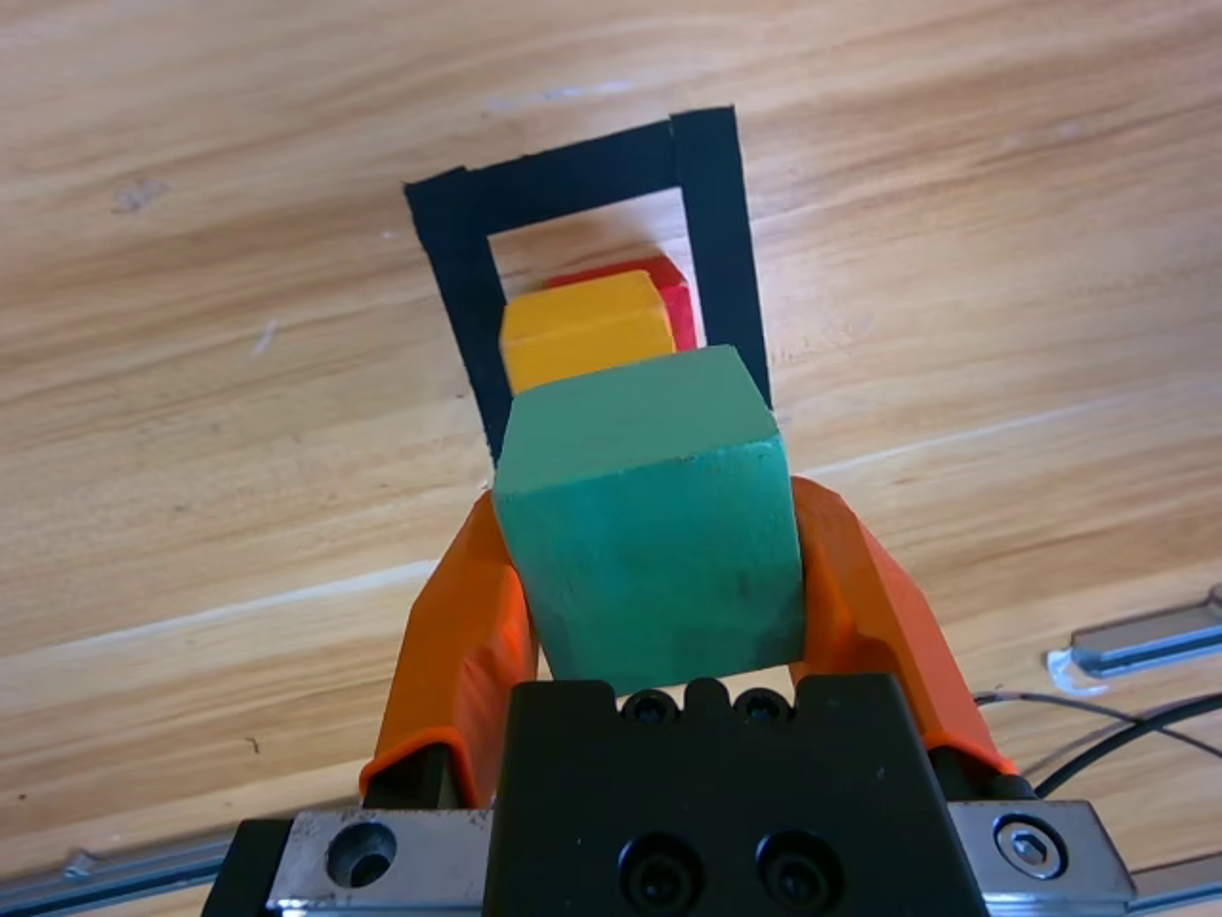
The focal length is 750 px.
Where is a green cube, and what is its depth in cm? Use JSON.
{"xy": [653, 518], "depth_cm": 10.9}
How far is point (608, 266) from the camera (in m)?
0.243
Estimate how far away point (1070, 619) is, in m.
0.330
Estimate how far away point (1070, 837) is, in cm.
7.2
